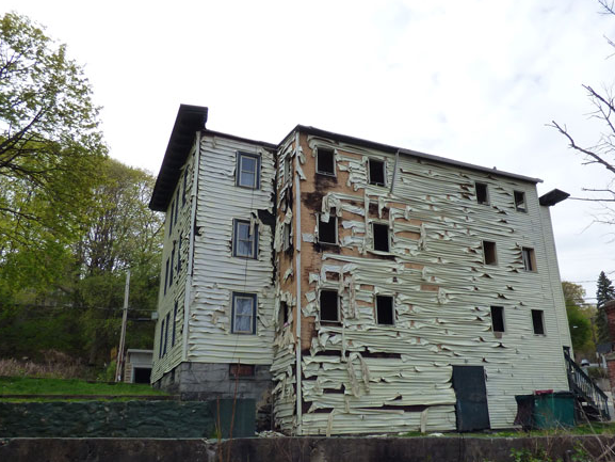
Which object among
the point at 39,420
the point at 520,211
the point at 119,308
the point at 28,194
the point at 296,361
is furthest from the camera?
the point at 119,308

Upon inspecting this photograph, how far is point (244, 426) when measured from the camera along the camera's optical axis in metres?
13.6

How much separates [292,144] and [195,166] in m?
3.78

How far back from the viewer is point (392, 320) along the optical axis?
56.2 ft

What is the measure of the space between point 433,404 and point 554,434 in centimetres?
569

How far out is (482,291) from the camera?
19092 mm

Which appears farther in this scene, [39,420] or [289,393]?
[289,393]

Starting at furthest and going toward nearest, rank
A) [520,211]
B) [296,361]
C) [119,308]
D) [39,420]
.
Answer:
[119,308], [520,211], [296,361], [39,420]

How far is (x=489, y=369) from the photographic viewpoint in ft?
58.4

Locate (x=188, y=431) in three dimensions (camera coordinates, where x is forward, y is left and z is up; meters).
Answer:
(12.75, 3.19, -5.37)

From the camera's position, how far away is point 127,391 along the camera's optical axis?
57.2ft

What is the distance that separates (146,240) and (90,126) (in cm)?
1847

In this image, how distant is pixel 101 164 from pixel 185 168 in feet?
11.8

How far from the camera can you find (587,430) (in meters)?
14.8

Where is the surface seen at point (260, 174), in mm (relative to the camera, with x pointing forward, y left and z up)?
(19761, 1865, 2255)

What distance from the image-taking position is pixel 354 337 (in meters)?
16.3

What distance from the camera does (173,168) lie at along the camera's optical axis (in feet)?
73.7

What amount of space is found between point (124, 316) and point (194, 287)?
549 inches

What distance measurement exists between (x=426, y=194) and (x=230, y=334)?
965cm

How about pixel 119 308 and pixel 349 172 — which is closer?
pixel 349 172

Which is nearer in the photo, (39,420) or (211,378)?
(39,420)

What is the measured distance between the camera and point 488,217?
68.0 feet

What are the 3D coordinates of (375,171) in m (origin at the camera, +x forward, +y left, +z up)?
(19.64, -2.80, 2.41)
